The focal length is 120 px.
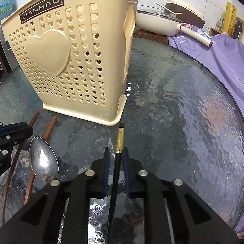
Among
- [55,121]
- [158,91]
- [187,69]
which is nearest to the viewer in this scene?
[55,121]

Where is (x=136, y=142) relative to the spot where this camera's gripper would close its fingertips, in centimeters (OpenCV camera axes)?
(2.5, -0.9, 1.2)

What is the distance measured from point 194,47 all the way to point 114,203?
0.663m

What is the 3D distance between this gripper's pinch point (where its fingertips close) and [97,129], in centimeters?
4.2

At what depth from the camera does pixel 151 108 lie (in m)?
0.174

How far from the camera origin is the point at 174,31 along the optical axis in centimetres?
41.9

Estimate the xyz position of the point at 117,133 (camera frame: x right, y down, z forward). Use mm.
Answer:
(-5, 15, 142)

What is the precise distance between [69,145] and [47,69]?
0.095 meters

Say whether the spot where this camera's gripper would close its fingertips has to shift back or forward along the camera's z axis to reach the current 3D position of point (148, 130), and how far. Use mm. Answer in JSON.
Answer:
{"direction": "forward", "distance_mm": 24}

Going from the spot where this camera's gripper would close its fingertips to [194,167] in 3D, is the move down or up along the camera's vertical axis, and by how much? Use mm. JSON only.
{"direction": "down", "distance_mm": 26}

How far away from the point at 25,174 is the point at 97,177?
119 mm

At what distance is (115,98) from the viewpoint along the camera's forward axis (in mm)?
116

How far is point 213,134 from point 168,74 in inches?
6.38

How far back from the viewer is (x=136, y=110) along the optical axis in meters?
0.170

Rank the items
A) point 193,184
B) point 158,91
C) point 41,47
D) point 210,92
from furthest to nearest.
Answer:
point 210,92, point 158,91, point 193,184, point 41,47

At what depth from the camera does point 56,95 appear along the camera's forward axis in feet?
0.416

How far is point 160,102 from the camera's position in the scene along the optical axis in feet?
0.600

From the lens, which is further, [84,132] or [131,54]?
[131,54]

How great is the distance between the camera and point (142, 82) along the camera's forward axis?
20.9 cm

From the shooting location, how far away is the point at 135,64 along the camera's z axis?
9.75 inches

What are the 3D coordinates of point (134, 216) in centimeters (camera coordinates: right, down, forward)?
(1.5, 10.1, 9.3)

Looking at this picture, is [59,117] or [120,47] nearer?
[120,47]

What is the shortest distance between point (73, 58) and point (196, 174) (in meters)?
0.189

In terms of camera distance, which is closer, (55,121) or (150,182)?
(150,182)

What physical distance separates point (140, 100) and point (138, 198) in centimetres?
14.2

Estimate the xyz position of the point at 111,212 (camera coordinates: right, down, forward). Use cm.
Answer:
(-0.9, 9.3, 9.2)

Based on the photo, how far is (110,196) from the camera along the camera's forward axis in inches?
4.11
